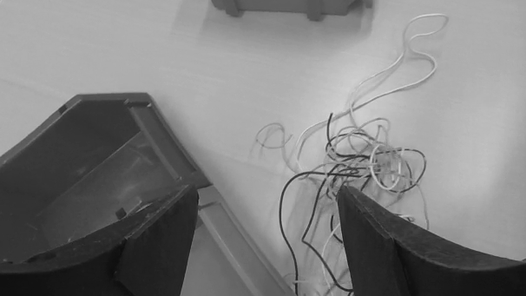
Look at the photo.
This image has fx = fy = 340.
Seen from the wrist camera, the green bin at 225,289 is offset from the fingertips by 41 mm to the left.
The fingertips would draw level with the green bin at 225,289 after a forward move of 11 mm.
